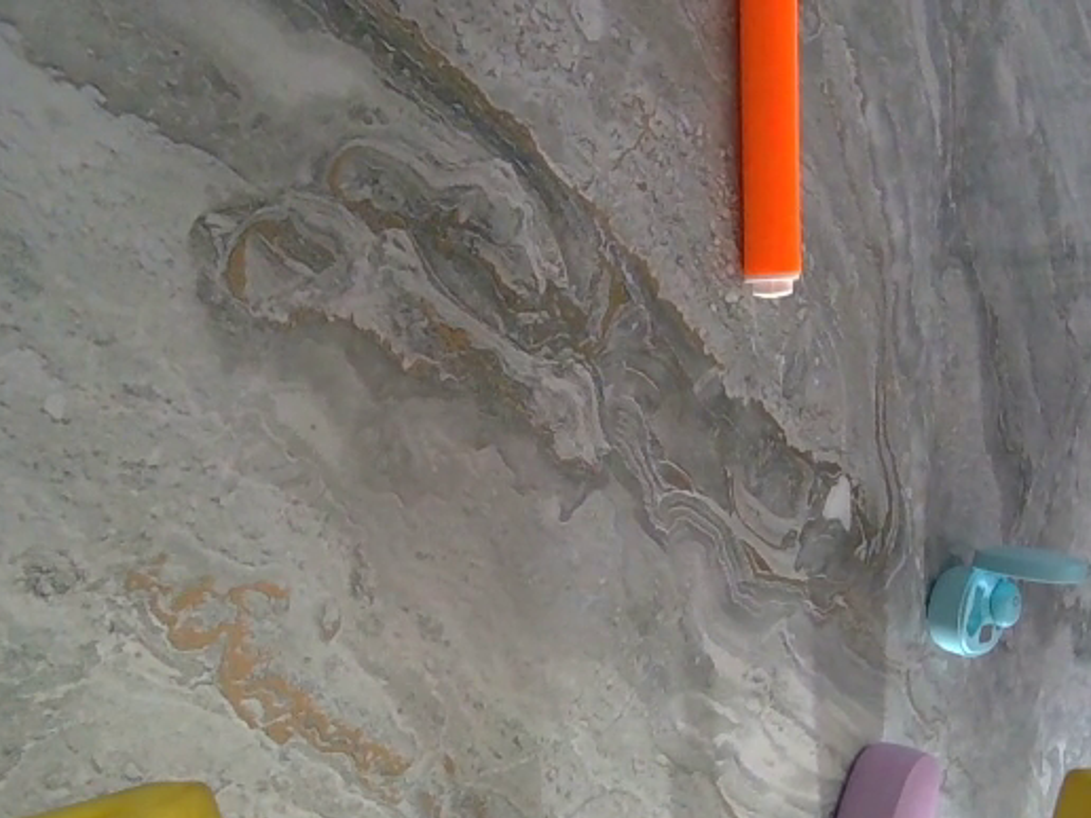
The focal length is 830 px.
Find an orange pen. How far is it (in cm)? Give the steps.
Location: (770, 79)
Edge pixels: (741, 149), (798, 149)
Apparent size = 798 − 741 = 57 px
True size ≈ 1.6 cm
Depth = focal length × true size / apparent size = 830 × 1.6 / 57 = 23.3 cm
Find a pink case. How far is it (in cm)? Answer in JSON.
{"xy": [889, 804], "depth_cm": 31.3}
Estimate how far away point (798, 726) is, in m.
0.298
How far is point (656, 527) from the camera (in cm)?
22.8
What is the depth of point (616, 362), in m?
0.209
